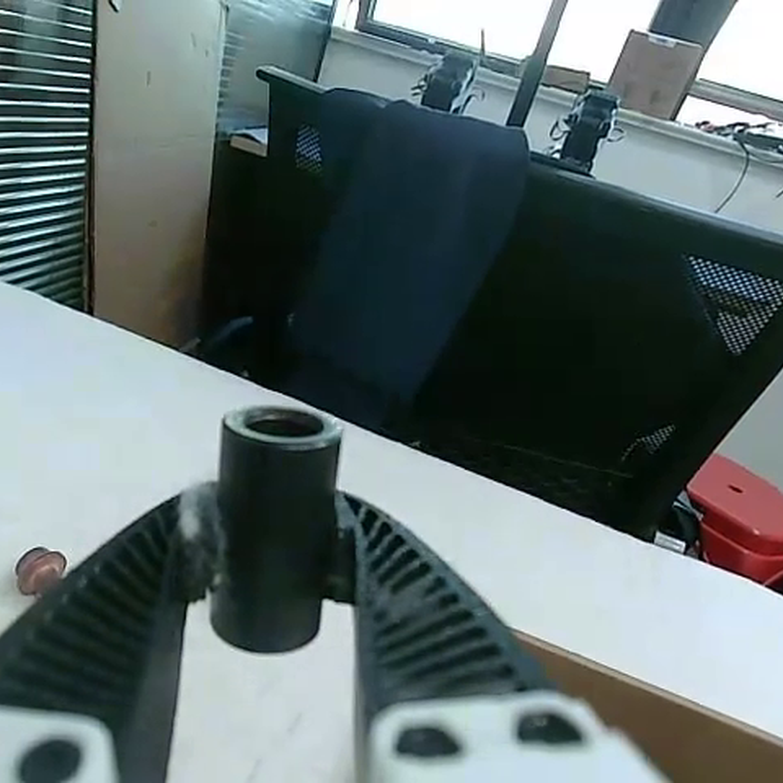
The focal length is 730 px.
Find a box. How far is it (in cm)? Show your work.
Pixel: (653, 74)
Edge pixels: (618, 60), (689, 86)
Size in the image = sqrt((689 - 618)**2 + (86 - 60)**2) = 76 px
Real size ~ 24.5 cm
Depth = focal length * real size / size in the image = 730 * 24.5 / 76 = 235.3 cm
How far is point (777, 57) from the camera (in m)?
2.34
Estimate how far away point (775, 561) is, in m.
1.70
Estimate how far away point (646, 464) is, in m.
0.77
